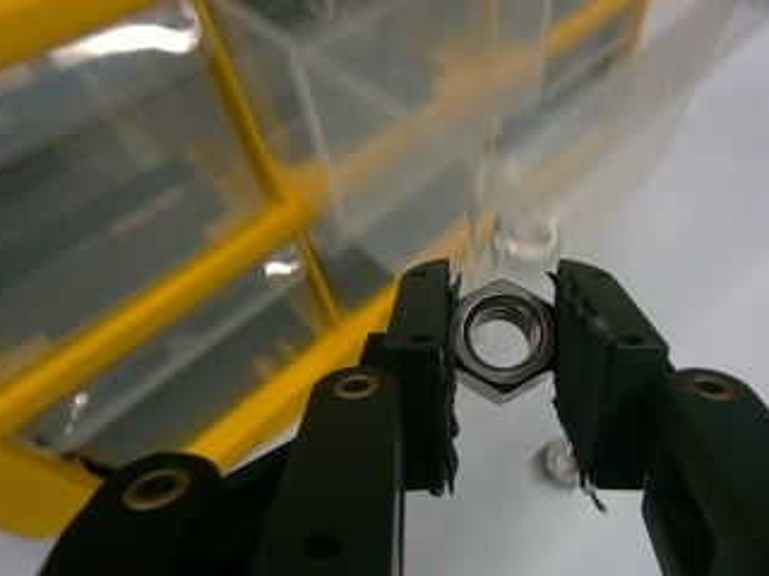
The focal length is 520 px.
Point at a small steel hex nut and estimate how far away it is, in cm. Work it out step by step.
Pixel: (501, 301)
Edge pixels: (504, 282), (504, 402)
Size in the image = 402 − 282 = 120 px
Real size ≈ 2.2 cm
Distance = focal length × real size / size in the image = 520 × 2.2 / 120 = 9.5 cm
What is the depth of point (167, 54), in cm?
13.6
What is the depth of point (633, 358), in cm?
7.4
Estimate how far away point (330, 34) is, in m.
0.136
